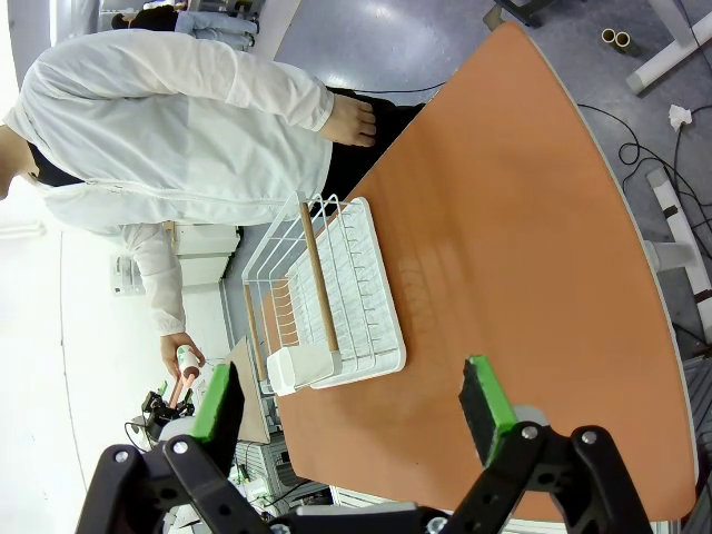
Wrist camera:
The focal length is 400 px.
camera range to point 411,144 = 64.0 cm
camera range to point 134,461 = 8.2 cm
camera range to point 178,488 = 8.6 cm
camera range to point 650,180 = 90.1 cm
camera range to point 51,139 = 54.3 cm
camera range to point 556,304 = 41.5 cm
